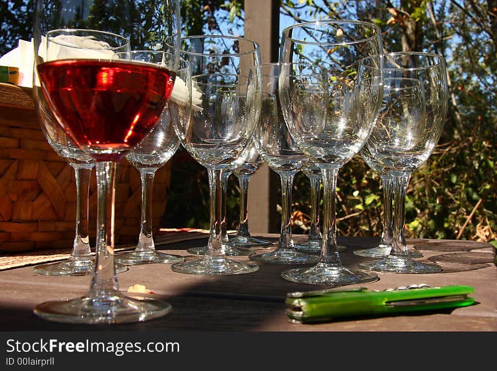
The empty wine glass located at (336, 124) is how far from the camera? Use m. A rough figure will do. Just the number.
0.57
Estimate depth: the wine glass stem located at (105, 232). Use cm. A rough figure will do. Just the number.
45
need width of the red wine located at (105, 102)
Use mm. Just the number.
64
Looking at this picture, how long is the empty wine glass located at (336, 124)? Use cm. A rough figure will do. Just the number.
18
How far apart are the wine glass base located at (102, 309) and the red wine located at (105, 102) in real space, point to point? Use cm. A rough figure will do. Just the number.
11
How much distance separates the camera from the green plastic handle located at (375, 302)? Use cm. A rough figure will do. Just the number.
45
